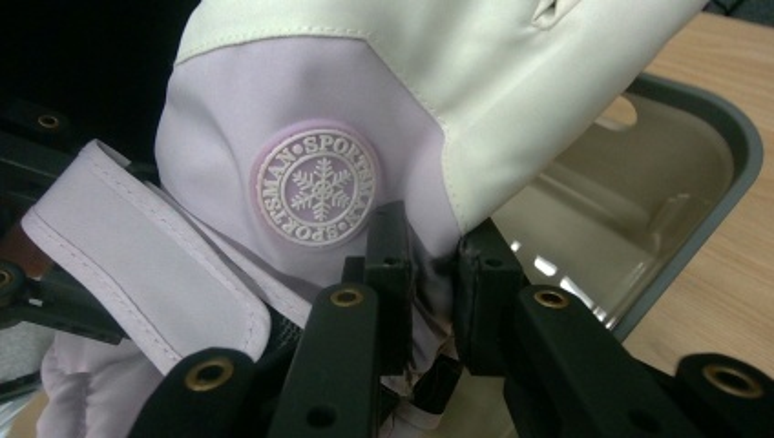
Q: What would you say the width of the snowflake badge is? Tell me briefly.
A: Something like 2.6 cm.
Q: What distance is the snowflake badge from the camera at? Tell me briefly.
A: It's 8.4 cm away.
